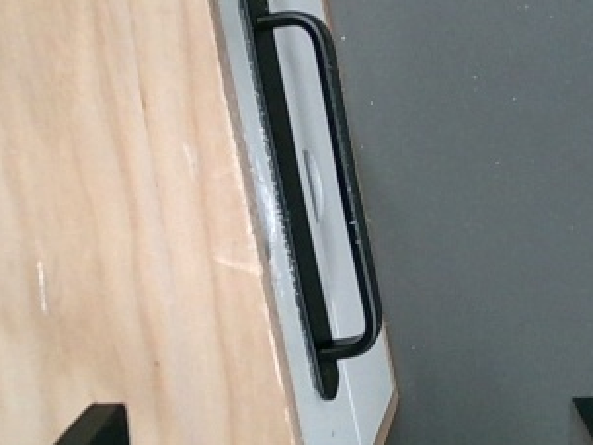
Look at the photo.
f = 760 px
Q: From where this photo was taken, how far away is pixel 38,412?
(A) 14.2 inches
(B) 28.9 inches
A: A
Q: Give the depth of pixel 303,45 relative to the camera.
(A) 22.7 inches
(B) 51.1 inches
(C) 34.1 inches
(D) 15.1 inches
A: D
Q: Does pixel 45,242 sit beyond the 20 inches mark from the camera?
(A) Yes
(B) No
A: B
Q: Looking at this photo, what's the depth of pixel 387,172?
(A) 20.0 inches
(B) 13.5 inches
(C) 29.7 inches
(D) 9.1 inches
A: A
Q: Which has the larger distance to the camera, pixel 88,205 or pixel 398,102?
(A) pixel 88,205
(B) pixel 398,102
A: B
Q: I'd like the distance from the camera to pixel 545,403.
(A) 20.1 inches
(B) 30.2 inches
A: A
